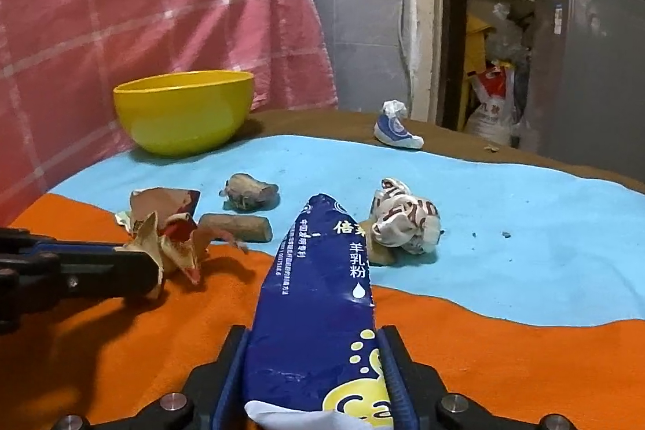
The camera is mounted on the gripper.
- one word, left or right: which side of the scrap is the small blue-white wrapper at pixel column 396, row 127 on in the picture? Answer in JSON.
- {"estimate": "right"}
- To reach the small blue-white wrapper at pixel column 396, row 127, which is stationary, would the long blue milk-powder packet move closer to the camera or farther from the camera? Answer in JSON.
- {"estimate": "farther"}
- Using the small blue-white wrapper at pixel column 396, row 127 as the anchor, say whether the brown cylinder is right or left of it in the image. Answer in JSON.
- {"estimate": "left"}
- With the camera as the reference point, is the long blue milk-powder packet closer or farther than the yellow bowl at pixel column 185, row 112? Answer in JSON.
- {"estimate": "closer"}
